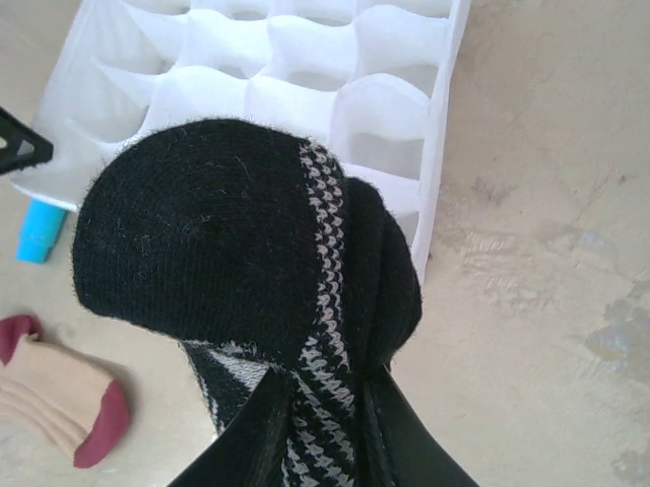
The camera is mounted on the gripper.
Prompt: Calculate the distance from the surface at (15,140) to the surface at (497,402). Reply in plain English.
Response: 41.6 centimetres or so.

Prompt: Is it the surface at (261,273) or the surface at (473,296) that's closer to the camera? Reply in plain English.
Response: The surface at (261,273) is in front.

Prompt: Find the depth of the surface at (605,90). Reply in plain English.
Response: The surface at (605,90) sits about 33.4 centimetres away.

